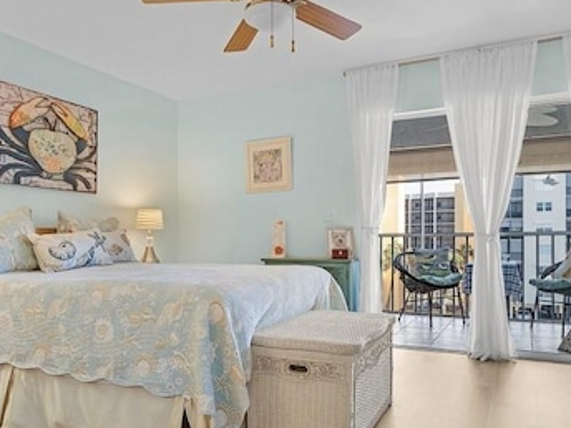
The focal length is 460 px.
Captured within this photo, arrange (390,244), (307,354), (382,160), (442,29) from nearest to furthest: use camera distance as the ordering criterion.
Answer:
1. (307,354)
2. (442,29)
3. (382,160)
4. (390,244)

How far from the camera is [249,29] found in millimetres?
2823

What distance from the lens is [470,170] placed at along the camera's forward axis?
3971 millimetres

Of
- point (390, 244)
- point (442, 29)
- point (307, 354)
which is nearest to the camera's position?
point (307, 354)

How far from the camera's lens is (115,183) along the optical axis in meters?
4.53

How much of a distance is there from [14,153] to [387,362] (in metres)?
3.17

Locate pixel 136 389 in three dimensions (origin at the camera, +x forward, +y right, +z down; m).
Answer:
(2.01, -0.67, 0.79)

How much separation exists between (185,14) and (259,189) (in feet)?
6.95

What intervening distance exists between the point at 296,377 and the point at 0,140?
9.63ft

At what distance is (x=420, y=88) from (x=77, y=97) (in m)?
3.11

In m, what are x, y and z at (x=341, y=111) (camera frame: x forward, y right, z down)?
(4.62, 0.54, -1.00)

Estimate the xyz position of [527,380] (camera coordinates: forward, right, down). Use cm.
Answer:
(319, 168, 117)

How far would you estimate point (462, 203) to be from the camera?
4.79 meters

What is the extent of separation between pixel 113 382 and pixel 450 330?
12.3 ft

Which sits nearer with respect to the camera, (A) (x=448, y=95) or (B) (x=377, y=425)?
(B) (x=377, y=425)

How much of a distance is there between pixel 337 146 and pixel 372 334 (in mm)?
2680

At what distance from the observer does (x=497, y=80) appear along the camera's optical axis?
12.8ft

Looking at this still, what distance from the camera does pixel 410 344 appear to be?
4.27 metres

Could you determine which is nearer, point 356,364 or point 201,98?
point 356,364

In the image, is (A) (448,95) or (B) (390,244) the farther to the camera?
(B) (390,244)

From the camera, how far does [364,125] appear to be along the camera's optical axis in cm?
444

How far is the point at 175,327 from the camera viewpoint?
196cm

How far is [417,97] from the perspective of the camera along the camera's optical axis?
430 centimetres
